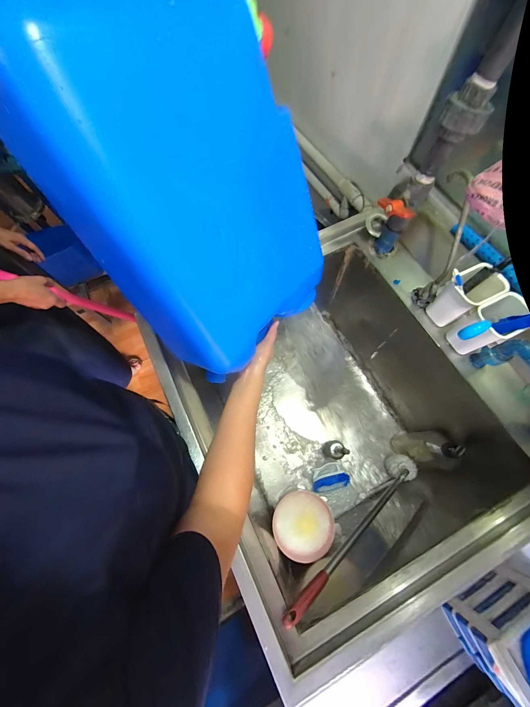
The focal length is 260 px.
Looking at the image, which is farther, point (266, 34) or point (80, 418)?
point (266, 34)

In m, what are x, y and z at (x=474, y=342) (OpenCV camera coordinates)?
(0.402, -0.021, 0.496)

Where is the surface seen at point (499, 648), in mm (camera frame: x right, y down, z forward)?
(409, 514, 450)

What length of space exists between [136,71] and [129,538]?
404mm

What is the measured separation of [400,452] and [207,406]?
0.615m

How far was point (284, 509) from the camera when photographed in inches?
26.59

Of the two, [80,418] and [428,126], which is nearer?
[80,418]

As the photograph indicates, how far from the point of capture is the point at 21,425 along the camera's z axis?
0.193m

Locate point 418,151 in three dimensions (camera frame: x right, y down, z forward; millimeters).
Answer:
(354, -467, 596)

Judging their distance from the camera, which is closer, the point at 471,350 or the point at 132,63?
the point at 132,63

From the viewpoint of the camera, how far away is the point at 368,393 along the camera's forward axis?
2.981 ft

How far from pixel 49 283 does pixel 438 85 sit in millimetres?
939

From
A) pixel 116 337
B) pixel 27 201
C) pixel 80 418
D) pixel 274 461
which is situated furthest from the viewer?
pixel 116 337

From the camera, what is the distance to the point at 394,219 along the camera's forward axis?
23.06 inches

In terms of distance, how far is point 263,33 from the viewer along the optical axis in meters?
0.316

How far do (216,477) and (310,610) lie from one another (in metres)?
0.310

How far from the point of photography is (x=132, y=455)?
9.05 inches

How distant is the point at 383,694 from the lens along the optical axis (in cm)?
52.2

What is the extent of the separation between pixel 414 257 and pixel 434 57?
356 millimetres

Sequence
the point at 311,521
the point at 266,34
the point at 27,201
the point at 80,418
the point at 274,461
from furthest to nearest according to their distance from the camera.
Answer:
the point at 27,201 → the point at 274,461 → the point at 311,521 → the point at 266,34 → the point at 80,418

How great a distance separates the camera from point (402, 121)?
1.959 ft

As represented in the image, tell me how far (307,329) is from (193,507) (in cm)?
42.9

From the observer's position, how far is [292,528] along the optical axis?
646mm
